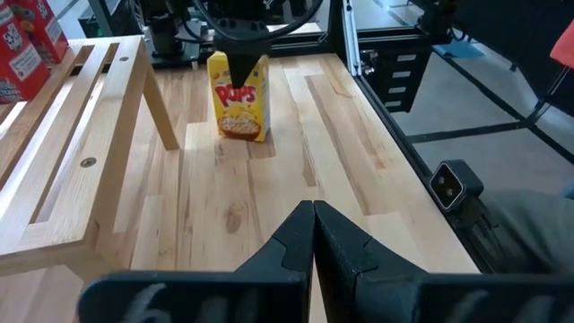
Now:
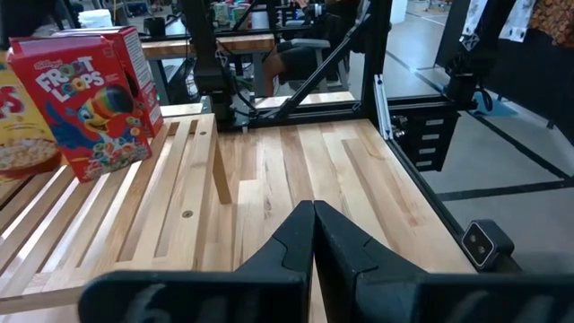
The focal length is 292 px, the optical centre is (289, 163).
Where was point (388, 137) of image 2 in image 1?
[357, 74]
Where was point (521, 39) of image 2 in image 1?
out of view
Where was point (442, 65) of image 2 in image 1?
[416, 3]
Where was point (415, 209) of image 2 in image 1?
[383, 151]
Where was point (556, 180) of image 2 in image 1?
[513, 122]
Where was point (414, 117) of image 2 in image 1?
[386, 51]
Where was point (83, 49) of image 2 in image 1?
out of view
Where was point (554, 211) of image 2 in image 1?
[508, 151]
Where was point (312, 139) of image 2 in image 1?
[272, 75]
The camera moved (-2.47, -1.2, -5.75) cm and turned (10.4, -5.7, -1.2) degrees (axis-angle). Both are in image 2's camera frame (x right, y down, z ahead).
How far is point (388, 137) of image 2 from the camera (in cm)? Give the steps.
Same point in image 1: (357, 74)
Lens distortion: small
Corrected for the turn = (357, 74) rotated by (-10.4, 5.7, 1.2) degrees = (387, 130)
Shift in y = 130 - 137 = -7 px, too small to triangulate
Depth ≈ 65.2 cm
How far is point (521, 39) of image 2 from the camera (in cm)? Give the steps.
Same point in image 1: out of view, so can't triangulate
Depth ≈ 254.3 cm
